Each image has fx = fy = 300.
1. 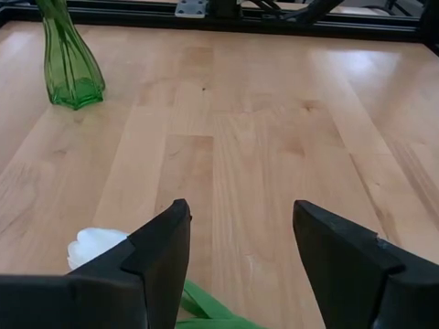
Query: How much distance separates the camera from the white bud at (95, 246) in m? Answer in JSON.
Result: {"estimate_m": 0.160}
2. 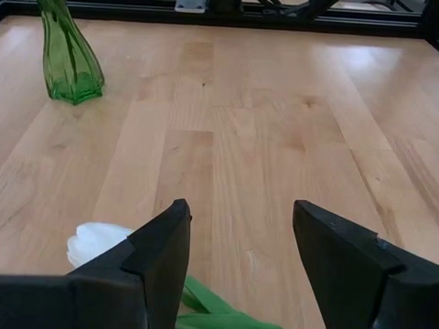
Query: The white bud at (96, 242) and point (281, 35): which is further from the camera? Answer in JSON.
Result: {"estimate": "point (281, 35)"}
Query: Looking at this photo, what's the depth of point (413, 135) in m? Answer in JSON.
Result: {"estimate_m": 0.333}
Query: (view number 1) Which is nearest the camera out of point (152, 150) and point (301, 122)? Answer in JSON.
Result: {"estimate": "point (152, 150)"}
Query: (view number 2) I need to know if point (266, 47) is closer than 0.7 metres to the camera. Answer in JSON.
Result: {"estimate": true}
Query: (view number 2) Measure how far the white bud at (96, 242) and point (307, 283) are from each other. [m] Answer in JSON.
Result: {"estimate_m": 0.142}
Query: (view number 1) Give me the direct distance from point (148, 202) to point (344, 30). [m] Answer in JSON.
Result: {"estimate_m": 0.474}
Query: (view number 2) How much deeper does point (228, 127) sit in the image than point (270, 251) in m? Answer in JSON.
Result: {"estimate_m": 0.101}
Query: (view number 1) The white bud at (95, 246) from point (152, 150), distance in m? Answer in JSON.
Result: {"estimate_m": 0.147}
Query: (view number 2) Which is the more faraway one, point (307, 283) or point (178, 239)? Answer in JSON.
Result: {"estimate": "point (307, 283)"}
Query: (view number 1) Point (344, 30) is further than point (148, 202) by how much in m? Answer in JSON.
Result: {"estimate_m": 0.273}
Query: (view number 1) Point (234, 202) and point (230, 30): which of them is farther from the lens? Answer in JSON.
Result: {"estimate": "point (230, 30)"}
